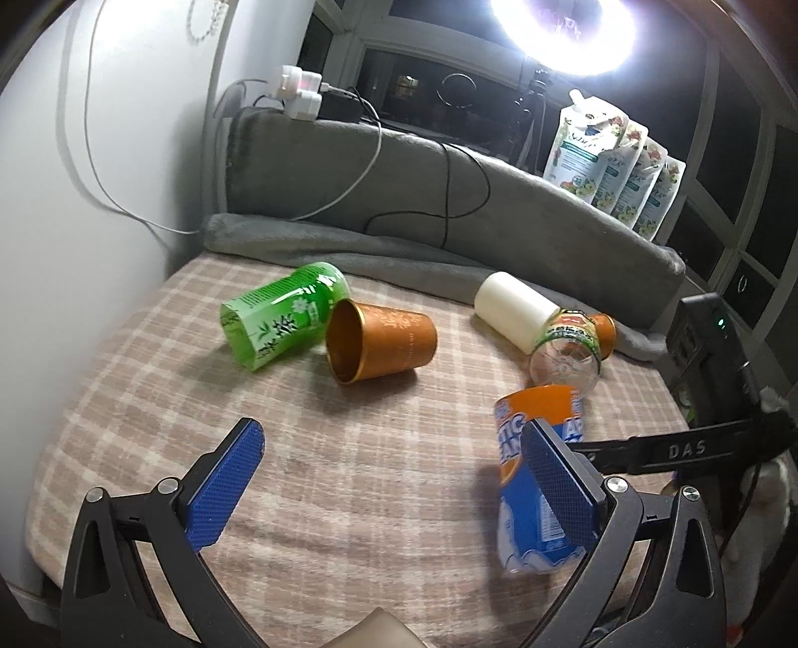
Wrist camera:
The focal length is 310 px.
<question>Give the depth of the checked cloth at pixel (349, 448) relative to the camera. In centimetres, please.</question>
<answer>21.4 cm</answer>
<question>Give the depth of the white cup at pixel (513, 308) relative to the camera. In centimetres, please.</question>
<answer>34.3 cm</answer>
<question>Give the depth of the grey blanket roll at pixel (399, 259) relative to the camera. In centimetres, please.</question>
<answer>39.7 cm</answer>
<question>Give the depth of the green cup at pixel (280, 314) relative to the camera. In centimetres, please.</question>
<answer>23.2 cm</answer>
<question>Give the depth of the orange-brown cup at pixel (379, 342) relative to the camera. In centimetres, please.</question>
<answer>23.1 cm</answer>
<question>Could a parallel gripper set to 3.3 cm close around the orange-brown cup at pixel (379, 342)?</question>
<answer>no</answer>
